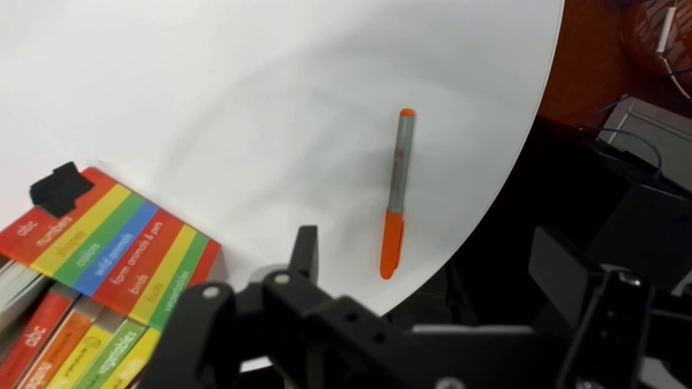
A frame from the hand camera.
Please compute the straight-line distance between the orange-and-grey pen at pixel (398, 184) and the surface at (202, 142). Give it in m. The segment joining the orange-and-grey pen at pixel (398, 184) and the surface at (202, 142) has a length of 0.139 m.
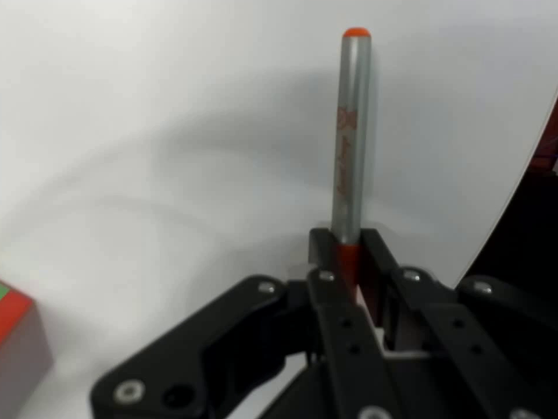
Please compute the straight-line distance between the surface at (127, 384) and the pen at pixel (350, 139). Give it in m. The segment joining the surface at (127, 384) and the pen at pixel (350, 139) has a length of 0.111 m.
